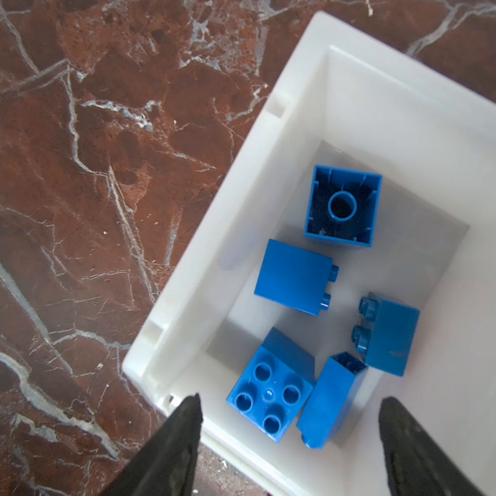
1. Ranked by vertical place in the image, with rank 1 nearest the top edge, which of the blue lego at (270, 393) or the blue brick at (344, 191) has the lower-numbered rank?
the blue brick
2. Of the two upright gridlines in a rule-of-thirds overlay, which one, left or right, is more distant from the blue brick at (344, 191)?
left
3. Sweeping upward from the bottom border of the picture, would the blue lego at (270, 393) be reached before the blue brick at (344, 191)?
yes
